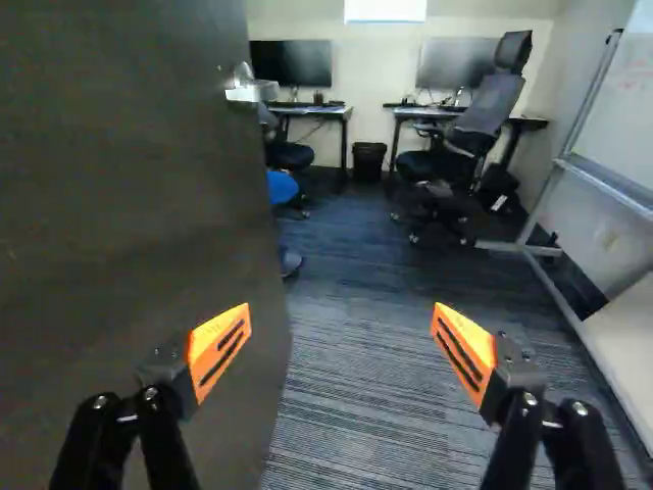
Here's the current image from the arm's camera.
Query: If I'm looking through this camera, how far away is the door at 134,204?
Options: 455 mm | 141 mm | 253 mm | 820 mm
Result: 253 mm
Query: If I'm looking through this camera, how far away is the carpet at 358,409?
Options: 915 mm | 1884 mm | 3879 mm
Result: 915 mm
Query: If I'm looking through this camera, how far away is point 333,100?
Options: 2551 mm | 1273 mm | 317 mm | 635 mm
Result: 2551 mm
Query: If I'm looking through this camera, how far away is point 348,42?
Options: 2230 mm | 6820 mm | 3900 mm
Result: 2230 mm
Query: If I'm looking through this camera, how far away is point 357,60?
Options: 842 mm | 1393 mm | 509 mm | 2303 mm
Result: 2303 mm
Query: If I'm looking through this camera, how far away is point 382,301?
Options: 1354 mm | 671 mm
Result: 1354 mm
